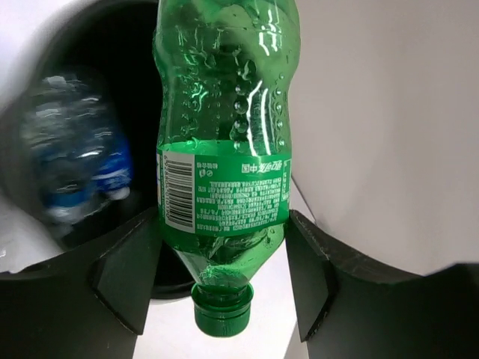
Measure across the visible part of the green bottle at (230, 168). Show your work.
True size ~ 5.4 cm
Edges: (157, 168), (290, 168)
Size in the image = 290 - 157 = 133 px
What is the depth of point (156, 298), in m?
0.219
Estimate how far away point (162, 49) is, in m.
0.107
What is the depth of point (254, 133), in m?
0.103
